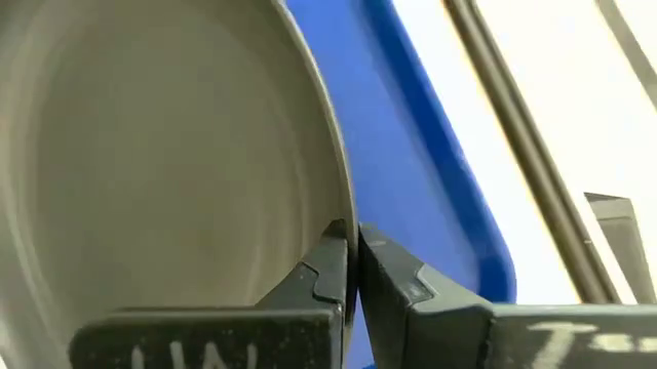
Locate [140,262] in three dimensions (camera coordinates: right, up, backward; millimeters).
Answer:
(-80, -34, -142)

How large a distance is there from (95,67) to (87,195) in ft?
0.18

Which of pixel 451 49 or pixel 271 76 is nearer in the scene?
pixel 271 76

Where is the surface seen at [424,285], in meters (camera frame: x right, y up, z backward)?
(0.019, -0.020, -0.066)

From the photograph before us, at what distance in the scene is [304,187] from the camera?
121mm

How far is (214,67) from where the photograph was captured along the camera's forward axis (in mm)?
123

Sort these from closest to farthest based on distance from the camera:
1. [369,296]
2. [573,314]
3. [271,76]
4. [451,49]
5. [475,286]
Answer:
[573,314]
[369,296]
[271,76]
[475,286]
[451,49]

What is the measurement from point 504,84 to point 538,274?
0.15 m

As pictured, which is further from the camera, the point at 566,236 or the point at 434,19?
the point at 434,19

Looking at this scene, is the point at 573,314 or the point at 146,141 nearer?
the point at 573,314

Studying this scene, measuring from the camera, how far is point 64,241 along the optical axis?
148 mm

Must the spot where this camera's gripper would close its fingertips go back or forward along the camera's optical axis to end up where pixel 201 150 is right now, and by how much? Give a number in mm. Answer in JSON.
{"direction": "forward", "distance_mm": 21}

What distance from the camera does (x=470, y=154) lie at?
0.884ft

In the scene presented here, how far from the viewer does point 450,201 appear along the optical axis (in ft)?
0.85

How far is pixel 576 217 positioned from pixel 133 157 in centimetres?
29.7

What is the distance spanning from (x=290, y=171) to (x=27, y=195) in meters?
0.12

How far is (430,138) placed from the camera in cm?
26.3

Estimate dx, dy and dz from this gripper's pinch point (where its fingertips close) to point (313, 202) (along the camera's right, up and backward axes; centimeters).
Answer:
(-1.5, 1.2, -1.1)

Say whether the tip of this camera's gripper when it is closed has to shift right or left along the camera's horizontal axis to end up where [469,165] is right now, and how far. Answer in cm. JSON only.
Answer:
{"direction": "right", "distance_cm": 9.6}

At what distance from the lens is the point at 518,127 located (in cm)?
26.8

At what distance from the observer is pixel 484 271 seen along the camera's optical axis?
0.819 feet

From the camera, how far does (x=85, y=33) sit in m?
0.13

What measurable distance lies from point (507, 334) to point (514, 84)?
0.938 ft

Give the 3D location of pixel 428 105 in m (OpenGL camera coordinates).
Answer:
(0.079, 0.062, -0.261)

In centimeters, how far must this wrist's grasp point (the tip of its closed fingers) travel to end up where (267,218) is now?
4.0

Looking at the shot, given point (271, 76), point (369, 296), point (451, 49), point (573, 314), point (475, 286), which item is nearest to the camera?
point (573, 314)

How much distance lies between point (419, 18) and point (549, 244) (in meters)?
0.22
